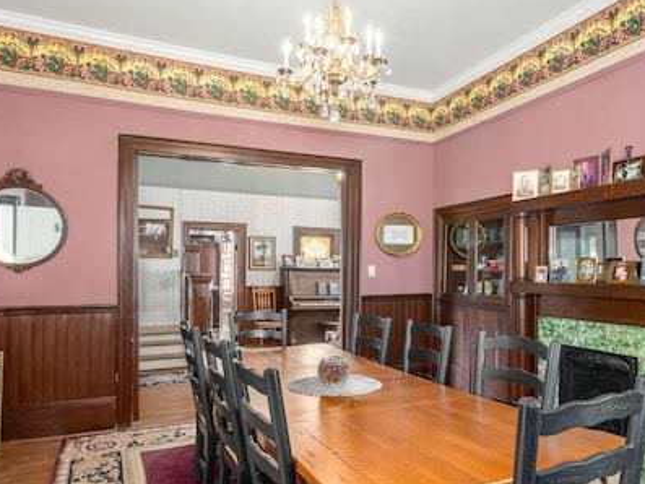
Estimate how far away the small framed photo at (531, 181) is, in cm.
391.0
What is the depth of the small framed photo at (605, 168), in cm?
338.9
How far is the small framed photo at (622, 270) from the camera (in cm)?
323.8
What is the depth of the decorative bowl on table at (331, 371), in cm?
234.2
